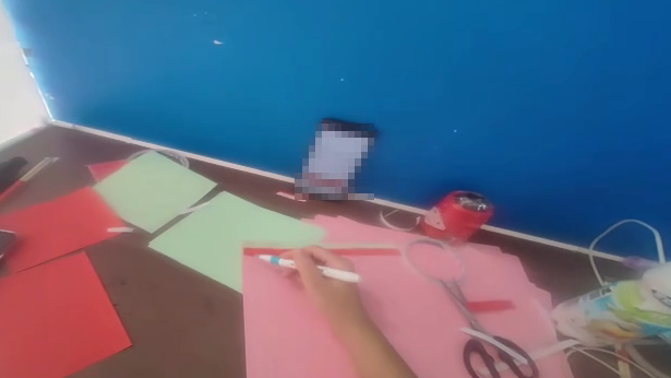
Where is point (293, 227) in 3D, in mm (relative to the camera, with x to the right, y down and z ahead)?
(-60, 69, 479)

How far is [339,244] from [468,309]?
6.90 inches

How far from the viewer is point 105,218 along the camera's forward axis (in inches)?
15.75

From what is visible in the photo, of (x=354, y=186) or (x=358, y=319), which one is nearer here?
(x=358, y=319)

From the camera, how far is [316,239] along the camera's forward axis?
470 mm

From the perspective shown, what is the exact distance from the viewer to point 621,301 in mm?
405

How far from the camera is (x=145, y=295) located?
34.6 cm

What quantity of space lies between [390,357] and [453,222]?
24.2cm

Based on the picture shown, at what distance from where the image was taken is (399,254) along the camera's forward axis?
0.486 metres

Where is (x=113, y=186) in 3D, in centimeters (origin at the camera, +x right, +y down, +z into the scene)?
(-30.4, -0.3, 43.6)

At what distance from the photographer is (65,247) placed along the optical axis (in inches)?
14.06

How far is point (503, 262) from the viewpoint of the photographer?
0.530 m

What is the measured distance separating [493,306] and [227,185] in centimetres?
39.9

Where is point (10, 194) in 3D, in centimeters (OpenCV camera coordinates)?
(-41.0, 1.0, 38.3)

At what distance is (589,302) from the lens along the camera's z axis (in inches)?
17.07

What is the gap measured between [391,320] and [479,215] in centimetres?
20.4

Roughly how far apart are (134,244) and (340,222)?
0.275m

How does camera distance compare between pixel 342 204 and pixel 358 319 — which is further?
pixel 342 204

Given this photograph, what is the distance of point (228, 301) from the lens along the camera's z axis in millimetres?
366

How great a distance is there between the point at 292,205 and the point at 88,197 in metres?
0.276
